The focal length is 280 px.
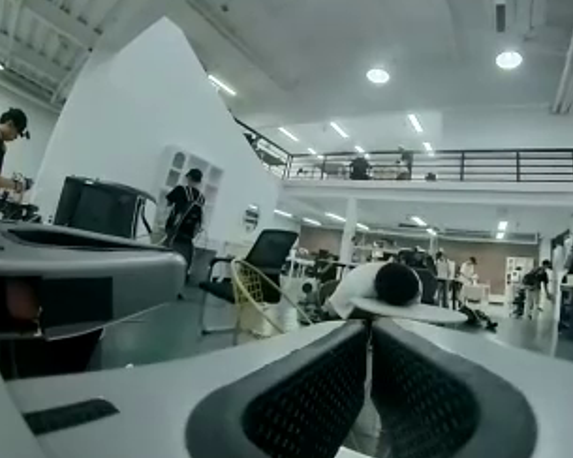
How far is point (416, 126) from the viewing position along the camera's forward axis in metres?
6.064

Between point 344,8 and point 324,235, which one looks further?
point 324,235

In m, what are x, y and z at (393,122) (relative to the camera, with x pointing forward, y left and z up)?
(6.343, -2.581, 2.638)

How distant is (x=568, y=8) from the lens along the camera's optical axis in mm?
2091

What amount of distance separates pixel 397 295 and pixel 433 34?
527.9 cm

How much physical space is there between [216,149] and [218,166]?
27.2cm

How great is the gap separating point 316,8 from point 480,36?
124.47 inches

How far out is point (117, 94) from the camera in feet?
9.818

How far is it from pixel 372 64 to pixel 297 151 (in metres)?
3.226

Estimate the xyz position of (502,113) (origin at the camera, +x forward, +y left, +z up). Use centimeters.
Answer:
(464.3, -464.9, 248.7)

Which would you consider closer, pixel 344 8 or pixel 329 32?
pixel 344 8

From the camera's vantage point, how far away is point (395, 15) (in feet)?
12.892

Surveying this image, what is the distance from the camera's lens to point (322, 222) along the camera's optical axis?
7.155m

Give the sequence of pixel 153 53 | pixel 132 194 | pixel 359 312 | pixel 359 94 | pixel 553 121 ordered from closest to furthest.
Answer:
pixel 359 312 < pixel 132 194 < pixel 153 53 < pixel 553 121 < pixel 359 94

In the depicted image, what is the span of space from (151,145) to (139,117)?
14.95 inches

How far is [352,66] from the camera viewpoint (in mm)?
5630

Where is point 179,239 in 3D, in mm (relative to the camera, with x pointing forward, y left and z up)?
(3162, 1152, -125)

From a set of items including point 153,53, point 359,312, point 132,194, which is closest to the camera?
point 359,312

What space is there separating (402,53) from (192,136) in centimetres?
435.7

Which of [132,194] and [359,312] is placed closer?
[359,312]

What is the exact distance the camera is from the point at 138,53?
3.074 meters

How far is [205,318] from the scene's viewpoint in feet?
9.245

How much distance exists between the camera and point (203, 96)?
4.166 meters
